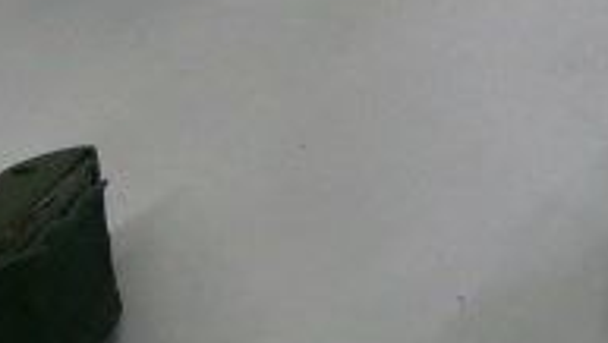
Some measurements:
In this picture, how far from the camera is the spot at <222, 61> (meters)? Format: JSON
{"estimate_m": 0.121}

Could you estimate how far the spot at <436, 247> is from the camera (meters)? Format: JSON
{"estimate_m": 0.103}

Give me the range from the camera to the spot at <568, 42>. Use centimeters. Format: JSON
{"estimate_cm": 12.0}

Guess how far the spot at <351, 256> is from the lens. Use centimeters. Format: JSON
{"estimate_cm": 10.3}

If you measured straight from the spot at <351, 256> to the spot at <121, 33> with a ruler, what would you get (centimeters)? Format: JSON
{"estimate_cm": 5.8}

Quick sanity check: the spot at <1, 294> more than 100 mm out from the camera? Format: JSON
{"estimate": false}

